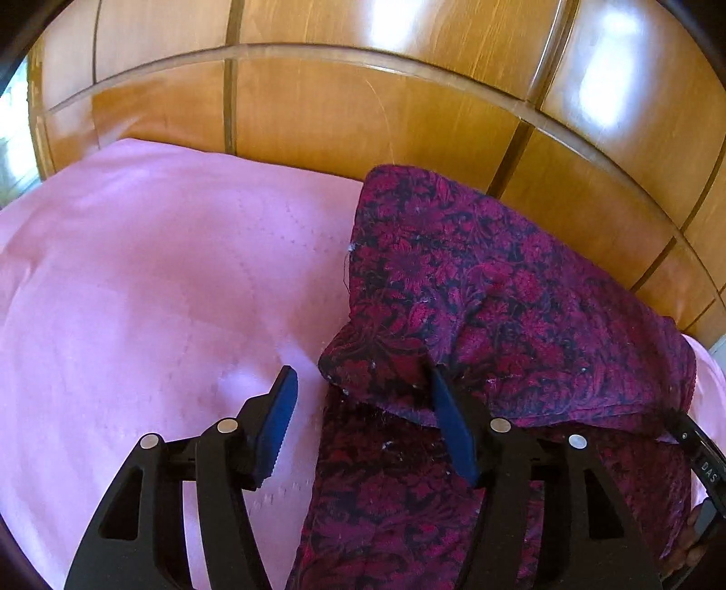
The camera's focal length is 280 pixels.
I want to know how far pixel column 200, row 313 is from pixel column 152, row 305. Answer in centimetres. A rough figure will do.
4 cm
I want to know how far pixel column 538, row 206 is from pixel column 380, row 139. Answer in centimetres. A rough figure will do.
25 cm
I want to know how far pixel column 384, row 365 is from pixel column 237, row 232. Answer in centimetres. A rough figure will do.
16 cm
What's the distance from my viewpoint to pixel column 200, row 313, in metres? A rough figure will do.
0.15 m
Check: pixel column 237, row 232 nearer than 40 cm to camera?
yes
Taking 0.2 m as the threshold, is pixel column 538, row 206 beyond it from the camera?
yes
